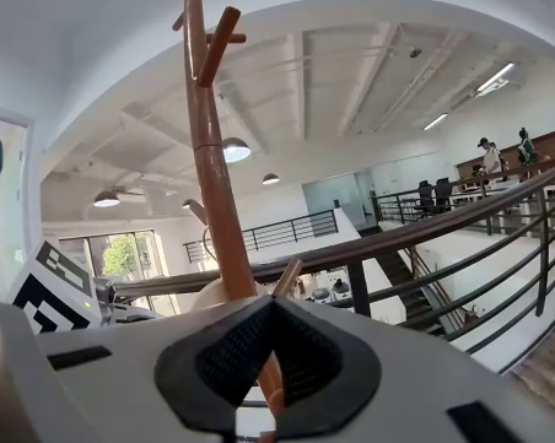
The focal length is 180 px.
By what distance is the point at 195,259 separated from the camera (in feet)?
20.910

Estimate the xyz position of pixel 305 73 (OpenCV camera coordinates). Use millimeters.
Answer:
(547, -2868, 2929)

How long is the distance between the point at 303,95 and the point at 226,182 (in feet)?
14.512

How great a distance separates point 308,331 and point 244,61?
3572 mm

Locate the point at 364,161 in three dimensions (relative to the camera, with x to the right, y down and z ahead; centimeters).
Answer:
(281.8, -191.8, 548.9)

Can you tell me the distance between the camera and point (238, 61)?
7.678 feet

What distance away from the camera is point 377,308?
3.086 metres

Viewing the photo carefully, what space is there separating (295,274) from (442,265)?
5.153 metres

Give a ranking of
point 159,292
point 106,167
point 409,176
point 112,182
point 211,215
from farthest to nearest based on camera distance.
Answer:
1. point 409,176
2. point 112,182
3. point 106,167
4. point 159,292
5. point 211,215

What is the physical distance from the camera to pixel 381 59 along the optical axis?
95.45 inches

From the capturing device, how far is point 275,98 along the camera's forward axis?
3567 millimetres

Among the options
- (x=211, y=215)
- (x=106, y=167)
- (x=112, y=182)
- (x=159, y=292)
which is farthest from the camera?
(x=112, y=182)

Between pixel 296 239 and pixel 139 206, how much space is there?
478.2 centimetres

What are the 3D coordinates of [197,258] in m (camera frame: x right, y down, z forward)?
(-2.910, 1.369, 6.406)

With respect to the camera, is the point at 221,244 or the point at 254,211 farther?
the point at 254,211

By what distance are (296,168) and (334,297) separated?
14.125ft

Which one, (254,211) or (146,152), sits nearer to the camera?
(146,152)

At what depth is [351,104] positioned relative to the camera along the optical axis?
412.6cm

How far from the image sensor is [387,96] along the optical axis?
375.1 centimetres

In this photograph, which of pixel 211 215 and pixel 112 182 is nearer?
pixel 211 215

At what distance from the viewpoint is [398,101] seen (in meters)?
3.825

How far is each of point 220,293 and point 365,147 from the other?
649.5 cm

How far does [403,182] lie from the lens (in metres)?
5.330
